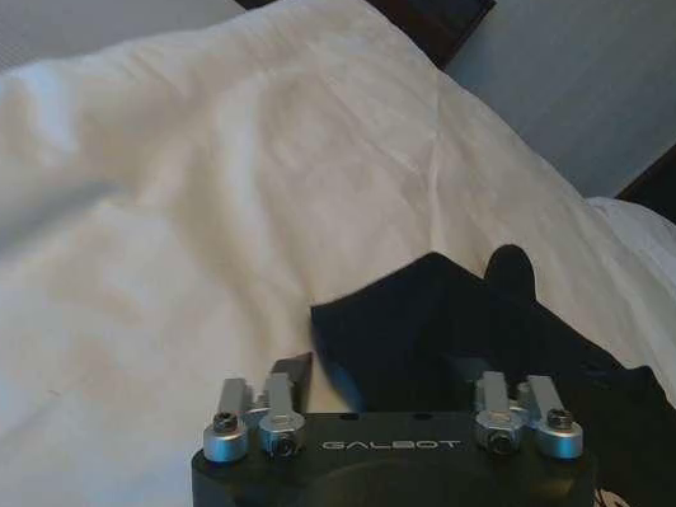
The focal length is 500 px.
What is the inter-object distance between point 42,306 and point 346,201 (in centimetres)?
24.0

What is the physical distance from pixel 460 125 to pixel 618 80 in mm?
2782

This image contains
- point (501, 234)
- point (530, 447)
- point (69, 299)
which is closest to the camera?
point (530, 447)

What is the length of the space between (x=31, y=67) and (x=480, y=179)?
1.784 feet

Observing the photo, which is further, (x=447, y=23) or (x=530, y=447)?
(x=447, y=23)

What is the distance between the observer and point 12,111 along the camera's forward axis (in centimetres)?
24.3

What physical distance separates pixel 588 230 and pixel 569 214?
48 mm

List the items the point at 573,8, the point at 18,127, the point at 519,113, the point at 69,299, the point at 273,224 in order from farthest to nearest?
the point at 519,113 > the point at 573,8 > the point at 273,224 > the point at 18,127 > the point at 69,299

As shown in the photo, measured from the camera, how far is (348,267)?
0.330 m

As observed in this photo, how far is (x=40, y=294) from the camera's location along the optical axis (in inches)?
7.31

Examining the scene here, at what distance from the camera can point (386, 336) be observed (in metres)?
0.275

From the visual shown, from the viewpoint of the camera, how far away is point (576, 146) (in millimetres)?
3275

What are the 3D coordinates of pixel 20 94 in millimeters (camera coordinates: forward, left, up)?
(261, 163, 82)

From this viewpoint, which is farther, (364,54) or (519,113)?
(519,113)

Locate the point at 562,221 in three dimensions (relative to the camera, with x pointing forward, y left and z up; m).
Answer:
(0.847, -0.384, 0.054)

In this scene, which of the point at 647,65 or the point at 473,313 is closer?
the point at 473,313

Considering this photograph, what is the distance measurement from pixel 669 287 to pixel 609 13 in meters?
2.512

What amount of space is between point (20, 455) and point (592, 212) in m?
1.281

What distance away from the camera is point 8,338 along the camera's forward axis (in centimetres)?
16.9

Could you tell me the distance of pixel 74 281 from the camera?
0.646ft

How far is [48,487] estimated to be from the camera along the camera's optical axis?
14.9cm

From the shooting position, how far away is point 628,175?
10.892 ft

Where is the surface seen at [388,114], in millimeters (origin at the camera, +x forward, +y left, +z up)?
(634, -64, 175)
